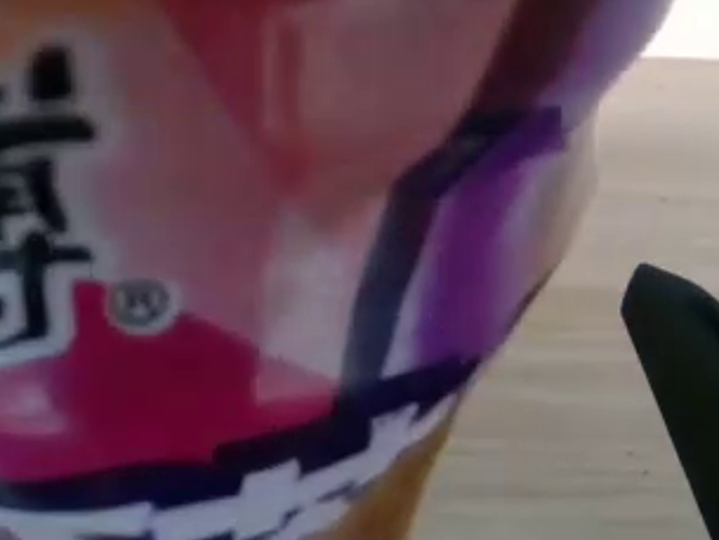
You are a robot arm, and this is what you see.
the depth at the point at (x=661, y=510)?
21.0 cm or so.
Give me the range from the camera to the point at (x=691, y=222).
I'd say 33.0 cm.
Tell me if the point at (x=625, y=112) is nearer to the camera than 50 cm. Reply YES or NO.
YES
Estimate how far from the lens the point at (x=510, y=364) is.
The depth is 24.9 cm.
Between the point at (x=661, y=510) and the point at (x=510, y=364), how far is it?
That's roughly 6.1 cm.
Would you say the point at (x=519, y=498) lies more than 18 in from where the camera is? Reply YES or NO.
NO
